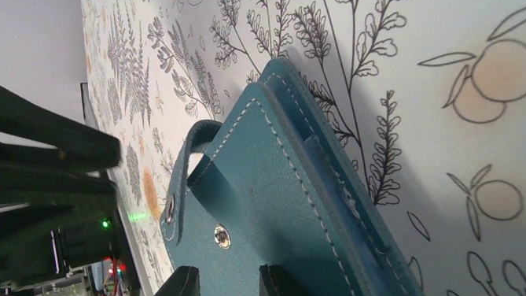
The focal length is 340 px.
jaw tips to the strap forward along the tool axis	4.2 cm
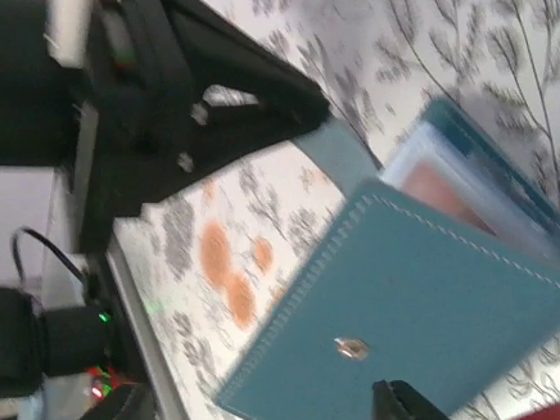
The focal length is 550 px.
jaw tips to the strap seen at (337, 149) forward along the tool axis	14.7 cm
